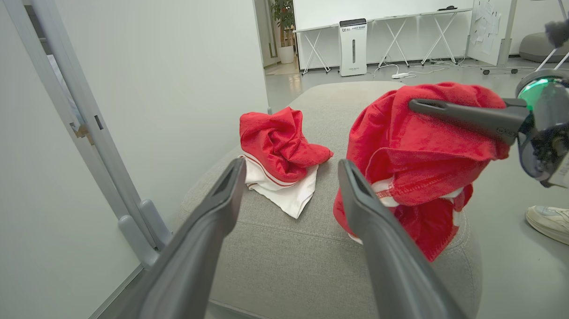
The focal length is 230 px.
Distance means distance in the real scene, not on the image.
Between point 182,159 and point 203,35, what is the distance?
0.447 m

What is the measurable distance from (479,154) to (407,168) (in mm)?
49

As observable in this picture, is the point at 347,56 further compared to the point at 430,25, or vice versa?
the point at 347,56

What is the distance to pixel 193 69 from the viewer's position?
0.772 metres

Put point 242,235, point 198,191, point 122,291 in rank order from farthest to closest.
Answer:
point 122,291 → point 198,191 → point 242,235

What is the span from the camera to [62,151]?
0.451 metres

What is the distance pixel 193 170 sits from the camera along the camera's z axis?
805 millimetres

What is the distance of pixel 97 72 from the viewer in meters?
0.500

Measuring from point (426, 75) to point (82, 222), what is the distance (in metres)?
2.811

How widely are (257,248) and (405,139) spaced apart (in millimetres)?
273

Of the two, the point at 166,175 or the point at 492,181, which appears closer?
the point at 166,175

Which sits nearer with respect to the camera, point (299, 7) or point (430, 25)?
point (430, 25)

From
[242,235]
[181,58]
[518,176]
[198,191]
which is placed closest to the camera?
[242,235]

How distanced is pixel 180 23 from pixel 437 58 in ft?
9.768

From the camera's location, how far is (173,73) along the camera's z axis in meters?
0.695

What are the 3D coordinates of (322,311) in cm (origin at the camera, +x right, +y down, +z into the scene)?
(5.8, 23.2, 35.1)

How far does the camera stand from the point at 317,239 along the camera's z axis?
1.102ft

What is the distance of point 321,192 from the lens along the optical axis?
0.382m

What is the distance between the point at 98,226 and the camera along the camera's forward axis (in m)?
0.524

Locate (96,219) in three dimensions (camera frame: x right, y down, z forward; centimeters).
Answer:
(-42.9, 13.9, 52.0)

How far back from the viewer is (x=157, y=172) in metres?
0.667

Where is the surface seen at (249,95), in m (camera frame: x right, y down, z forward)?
(-0.171, -0.319, 1.138)

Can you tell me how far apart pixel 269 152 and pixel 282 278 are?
0.195 metres
